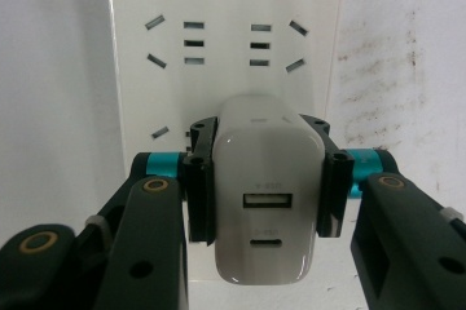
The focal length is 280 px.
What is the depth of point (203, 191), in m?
0.082
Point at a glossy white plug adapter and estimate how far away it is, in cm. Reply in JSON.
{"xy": [267, 145], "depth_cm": 8.0}
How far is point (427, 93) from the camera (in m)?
0.146
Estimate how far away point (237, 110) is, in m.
0.090
